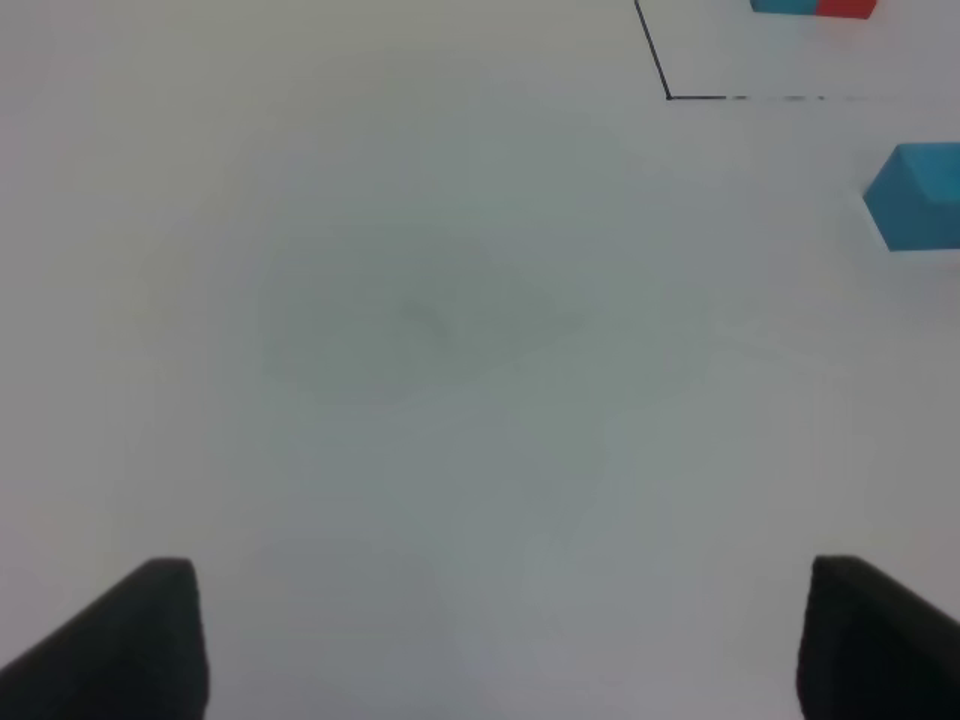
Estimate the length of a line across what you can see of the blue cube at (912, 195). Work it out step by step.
True span ≈ 5.2 cm
Endpoints: (912, 144), (912, 249)
Span in pixels = 249 − 144 = 105 px
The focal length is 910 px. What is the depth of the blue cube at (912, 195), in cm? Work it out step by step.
Distance from the camera = focal length × true span / span in pixels = 910 × 5.2 / 105 = 45.1 cm
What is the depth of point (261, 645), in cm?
10.8
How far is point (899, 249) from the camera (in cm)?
47.3
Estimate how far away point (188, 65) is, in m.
0.51
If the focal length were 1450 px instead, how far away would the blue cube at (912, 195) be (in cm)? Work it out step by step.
Distance from the camera = focal length × true span / span in pixels = 1450 × 5.2 / 105 = 71.8 cm
